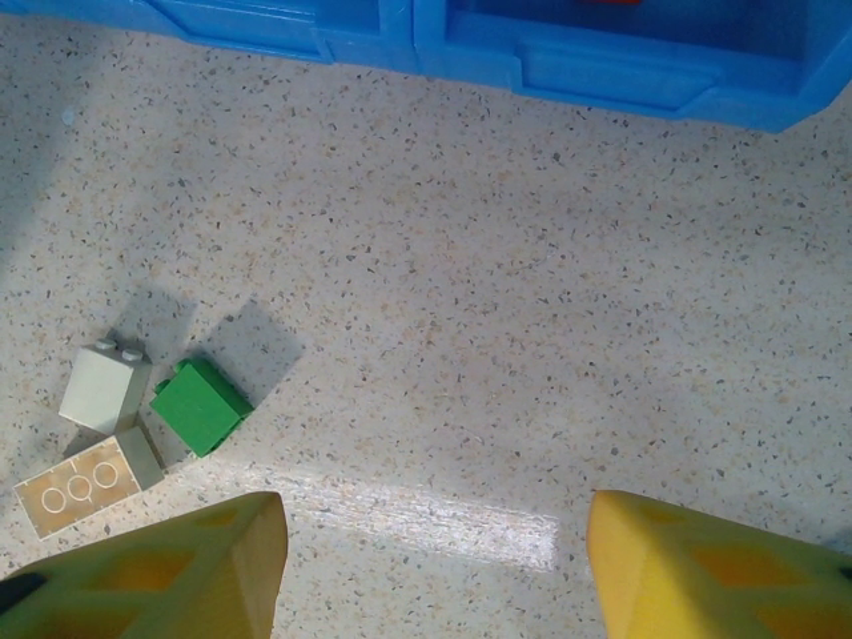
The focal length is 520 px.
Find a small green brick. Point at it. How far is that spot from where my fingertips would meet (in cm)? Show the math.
Where the fingertips would meet: at (435, 518), depth ≈ 9.3 cm
Small green brick: at (196, 402), depth ≈ 25.7 cm
Forward = object depth − fingertip depth = 25.7 − 9.3 = 16.4 cm
Right of the fingertips ≈ -11.6 cm
Down from the fingertips ≈ 0.4 cm
Total distance = √(forward² + right² + down²) = √(16.4² + (-11.6)² + 0.4²) = 20.1 cm
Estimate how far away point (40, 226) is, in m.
0.277
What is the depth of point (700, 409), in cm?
24.7
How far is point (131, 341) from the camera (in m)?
0.275
